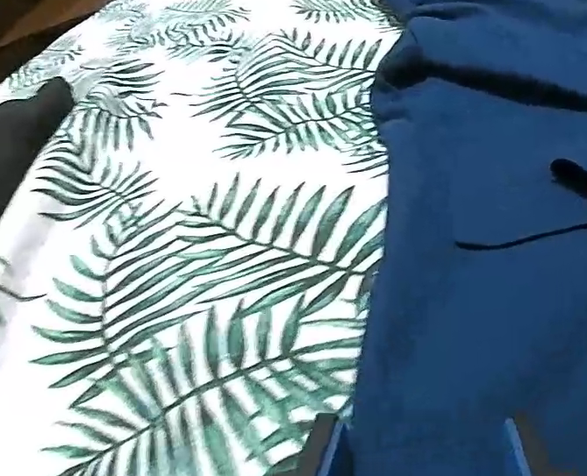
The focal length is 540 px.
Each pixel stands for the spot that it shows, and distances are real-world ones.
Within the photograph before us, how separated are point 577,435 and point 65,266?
214mm

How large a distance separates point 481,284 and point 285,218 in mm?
94

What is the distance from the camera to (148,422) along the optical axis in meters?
0.157

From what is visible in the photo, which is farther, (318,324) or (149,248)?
(149,248)

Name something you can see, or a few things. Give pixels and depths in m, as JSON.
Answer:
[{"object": "palm-leaf bedsheet", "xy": [187, 235], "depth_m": 0.236}]

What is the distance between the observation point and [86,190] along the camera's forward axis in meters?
0.286

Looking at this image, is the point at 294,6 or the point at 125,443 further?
the point at 294,6

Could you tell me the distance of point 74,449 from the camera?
0.154 m

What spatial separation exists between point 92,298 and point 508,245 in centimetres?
16.2

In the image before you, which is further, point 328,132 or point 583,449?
point 328,132

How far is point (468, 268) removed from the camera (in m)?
0.165

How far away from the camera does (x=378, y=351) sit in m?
0.141

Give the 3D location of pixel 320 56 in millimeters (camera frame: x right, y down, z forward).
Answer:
(15, -131, 376)

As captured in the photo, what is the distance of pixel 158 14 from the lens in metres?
0.580

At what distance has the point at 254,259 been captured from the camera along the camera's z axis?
0.206 metres

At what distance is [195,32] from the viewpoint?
0.478 metres

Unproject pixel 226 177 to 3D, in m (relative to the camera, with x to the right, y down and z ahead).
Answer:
(-0.034, -0.030, 0.271)

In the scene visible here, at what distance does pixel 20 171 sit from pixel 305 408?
0.722ft
